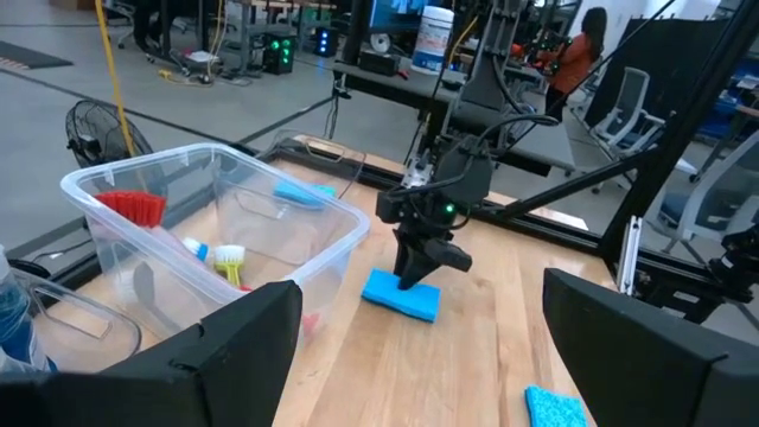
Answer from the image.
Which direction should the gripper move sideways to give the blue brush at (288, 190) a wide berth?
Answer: right
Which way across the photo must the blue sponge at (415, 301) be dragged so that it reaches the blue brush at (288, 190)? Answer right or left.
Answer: left
